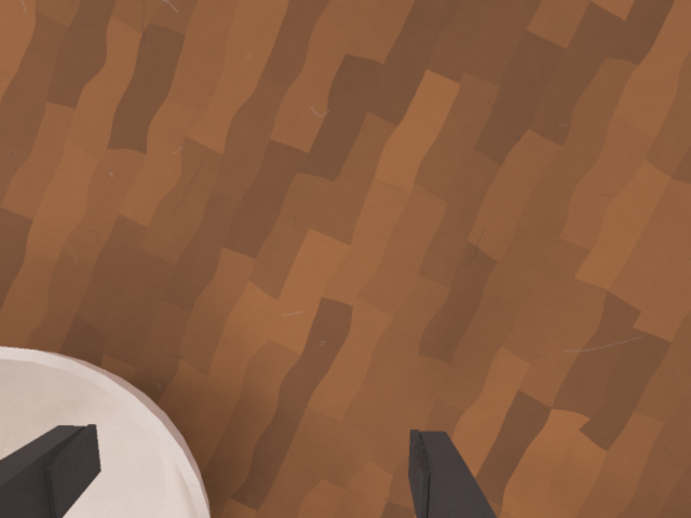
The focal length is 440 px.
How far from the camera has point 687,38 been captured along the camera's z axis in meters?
0.121

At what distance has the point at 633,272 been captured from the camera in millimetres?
127

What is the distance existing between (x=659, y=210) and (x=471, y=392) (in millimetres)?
75

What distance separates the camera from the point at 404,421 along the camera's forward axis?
0.134 m

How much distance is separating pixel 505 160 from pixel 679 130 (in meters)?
0.049

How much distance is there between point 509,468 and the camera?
134 millimetres

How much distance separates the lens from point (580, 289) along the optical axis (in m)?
0.128

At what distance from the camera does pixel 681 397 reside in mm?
130

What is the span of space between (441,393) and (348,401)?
2.8 cm

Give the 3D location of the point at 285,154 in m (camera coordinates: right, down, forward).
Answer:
(-0.018, -0.031, 0.129)

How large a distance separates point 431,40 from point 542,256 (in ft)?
0.229

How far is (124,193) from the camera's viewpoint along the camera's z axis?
5.18 inches

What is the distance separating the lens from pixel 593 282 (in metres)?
0.128

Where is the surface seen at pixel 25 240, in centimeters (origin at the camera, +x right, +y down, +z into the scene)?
(-9.8, -0.6, 13.4)
